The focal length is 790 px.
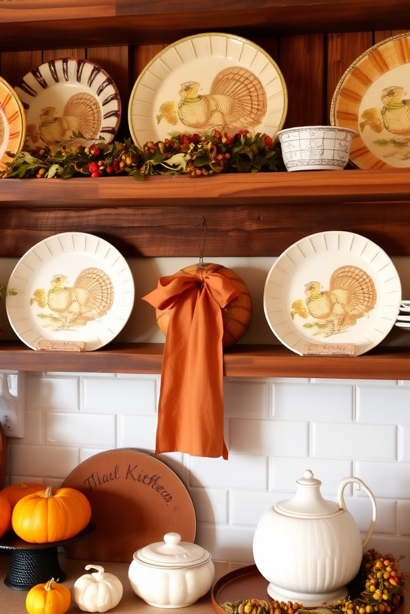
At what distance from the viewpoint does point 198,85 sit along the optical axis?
1745 mm

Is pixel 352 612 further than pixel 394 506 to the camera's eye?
No

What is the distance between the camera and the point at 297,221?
1791 mm

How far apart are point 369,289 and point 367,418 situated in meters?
0.31

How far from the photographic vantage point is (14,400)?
1931 millimetres

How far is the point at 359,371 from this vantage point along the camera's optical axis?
5.09 ft

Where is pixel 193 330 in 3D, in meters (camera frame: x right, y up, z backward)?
(-0.02, -0.05, -1.65)

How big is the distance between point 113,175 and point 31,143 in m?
0.31

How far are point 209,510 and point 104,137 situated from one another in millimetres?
903

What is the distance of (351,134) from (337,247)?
266mm

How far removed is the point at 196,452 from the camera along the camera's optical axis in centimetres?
166

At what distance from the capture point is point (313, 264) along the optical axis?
5.63 ft

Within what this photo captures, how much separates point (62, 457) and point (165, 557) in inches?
17.9

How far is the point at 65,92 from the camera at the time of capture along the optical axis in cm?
184

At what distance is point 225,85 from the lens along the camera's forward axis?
173 cm

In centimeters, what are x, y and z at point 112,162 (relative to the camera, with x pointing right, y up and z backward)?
(-19, 30, -162)

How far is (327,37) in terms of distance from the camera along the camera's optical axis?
5.76ft

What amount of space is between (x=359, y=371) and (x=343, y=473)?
14.0 inches

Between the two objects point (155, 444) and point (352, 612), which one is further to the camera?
point (155, 444)

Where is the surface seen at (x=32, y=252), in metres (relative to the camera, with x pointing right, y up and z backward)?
(-0.41, 0.13, -1.85)

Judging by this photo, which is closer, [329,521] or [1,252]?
[329,521]
